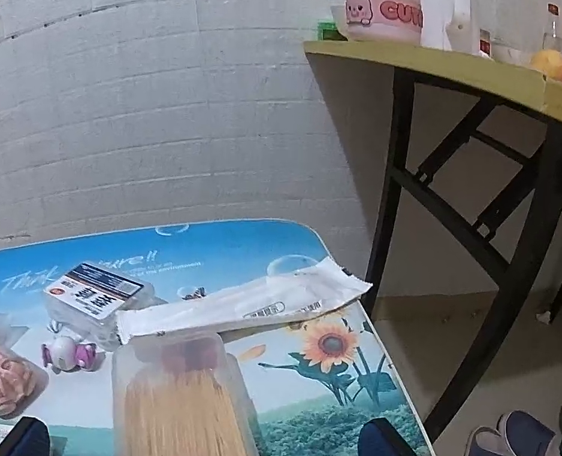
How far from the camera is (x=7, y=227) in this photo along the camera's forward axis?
721 mm

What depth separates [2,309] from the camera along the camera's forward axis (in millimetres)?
239

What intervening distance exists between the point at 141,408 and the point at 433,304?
1089 millimetres

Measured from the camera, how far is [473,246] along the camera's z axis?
47.7 cm

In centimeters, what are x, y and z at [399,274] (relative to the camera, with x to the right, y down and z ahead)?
(34.2, 11.9, 100.9)

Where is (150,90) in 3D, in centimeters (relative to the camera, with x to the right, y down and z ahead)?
(-24.2, -28.7, 67.1)

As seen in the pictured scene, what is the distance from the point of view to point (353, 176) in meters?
0.841

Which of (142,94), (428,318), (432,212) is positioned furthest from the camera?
(428,318)

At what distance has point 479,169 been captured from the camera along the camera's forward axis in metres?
0.792

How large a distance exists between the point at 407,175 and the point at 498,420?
2.192 feet

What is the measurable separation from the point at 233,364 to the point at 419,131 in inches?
26.86

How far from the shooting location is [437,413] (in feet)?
1.695

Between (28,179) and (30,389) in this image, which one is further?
(28,179)

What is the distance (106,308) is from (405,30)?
48.0 centimetres

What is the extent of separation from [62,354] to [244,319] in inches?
4.60

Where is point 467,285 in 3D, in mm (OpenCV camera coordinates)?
(616, 148, 1082)

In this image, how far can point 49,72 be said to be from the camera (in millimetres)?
596

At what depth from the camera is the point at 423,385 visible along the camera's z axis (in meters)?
0.872

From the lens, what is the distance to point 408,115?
66.1 centimetres

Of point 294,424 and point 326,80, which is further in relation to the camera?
point 326,80

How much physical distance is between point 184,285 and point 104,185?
1.867 feet

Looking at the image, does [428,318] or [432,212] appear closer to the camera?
[432,212]

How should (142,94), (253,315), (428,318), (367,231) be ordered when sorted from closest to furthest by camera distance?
(253,315) < (142,94) < (367,231) < (428,318)
